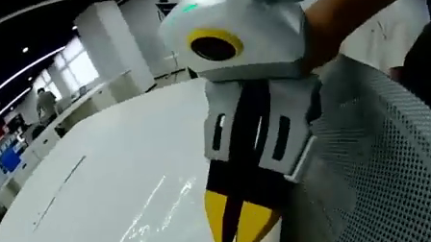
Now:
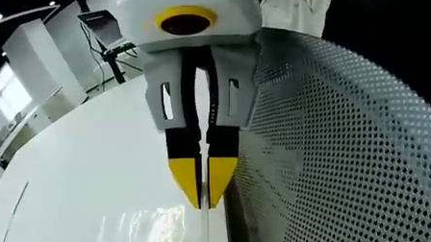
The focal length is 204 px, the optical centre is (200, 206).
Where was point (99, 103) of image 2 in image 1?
[166, 94]
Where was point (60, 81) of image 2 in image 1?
[129, 63]
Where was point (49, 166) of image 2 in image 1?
[108, 145]
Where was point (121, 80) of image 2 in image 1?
[193, 75]
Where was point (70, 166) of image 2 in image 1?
[130, 150]
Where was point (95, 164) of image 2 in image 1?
[156, 154]
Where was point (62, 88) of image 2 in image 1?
[130, 71]
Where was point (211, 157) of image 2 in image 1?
moved
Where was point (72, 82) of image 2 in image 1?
[142, 66]
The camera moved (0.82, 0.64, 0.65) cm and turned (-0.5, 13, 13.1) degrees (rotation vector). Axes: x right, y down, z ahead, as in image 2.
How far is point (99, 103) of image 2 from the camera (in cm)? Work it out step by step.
Same point in image 1: (166, 94)
Lens distortion: too large to triangulate
Depth by eye ≈ 60.9 cm
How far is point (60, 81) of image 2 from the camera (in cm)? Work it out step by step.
Same point in image 1: (129, 63)
Lens distortion: too large to triangulate
Depth by eye ≈ 260.4 cm
